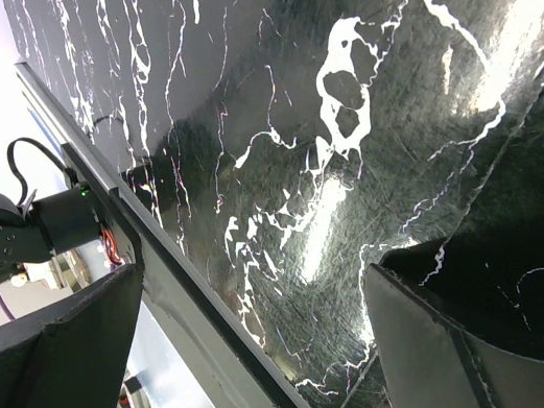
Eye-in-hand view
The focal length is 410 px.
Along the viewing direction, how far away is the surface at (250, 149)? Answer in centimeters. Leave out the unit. 18.9
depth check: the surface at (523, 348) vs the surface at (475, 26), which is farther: surface at (475, 26)
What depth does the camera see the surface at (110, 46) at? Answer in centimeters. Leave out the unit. 27.8
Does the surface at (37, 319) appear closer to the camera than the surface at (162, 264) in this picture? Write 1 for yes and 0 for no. 1
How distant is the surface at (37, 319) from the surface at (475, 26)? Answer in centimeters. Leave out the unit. 12.2
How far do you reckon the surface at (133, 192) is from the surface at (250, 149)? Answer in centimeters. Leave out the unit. 20.1
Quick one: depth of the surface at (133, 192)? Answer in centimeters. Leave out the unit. 35.5
